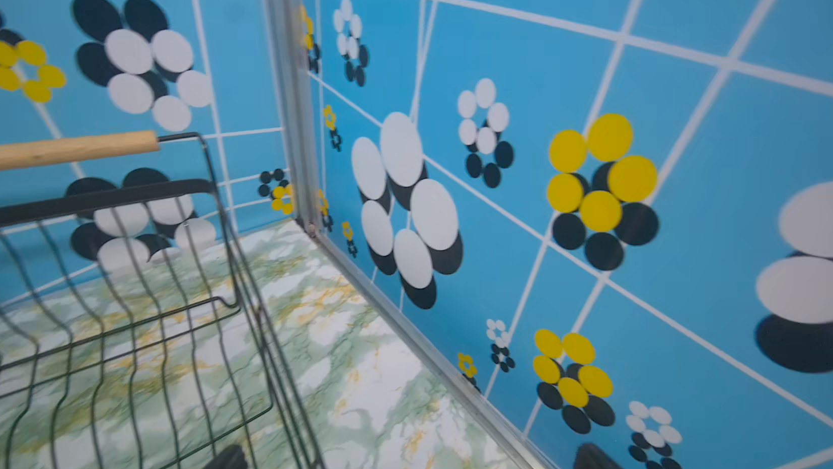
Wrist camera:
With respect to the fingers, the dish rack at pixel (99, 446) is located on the left.
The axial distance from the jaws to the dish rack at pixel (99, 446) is 13 centimeters.
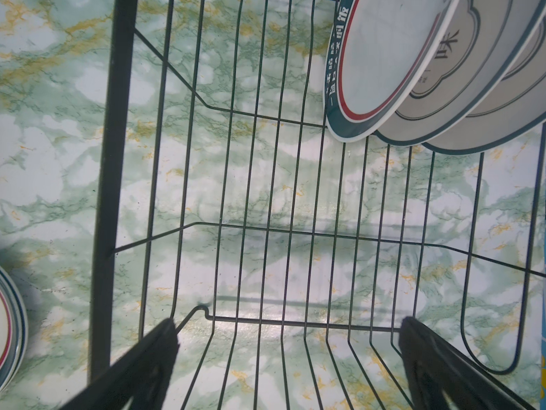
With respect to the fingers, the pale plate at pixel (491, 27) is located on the right.
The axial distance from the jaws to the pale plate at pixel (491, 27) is 13 centimeters.
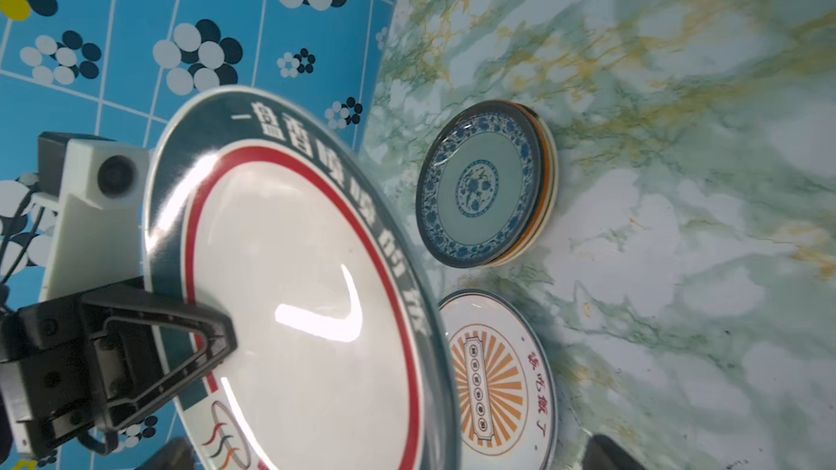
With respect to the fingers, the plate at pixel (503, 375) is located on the right.
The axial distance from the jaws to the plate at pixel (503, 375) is 20 centimeters.
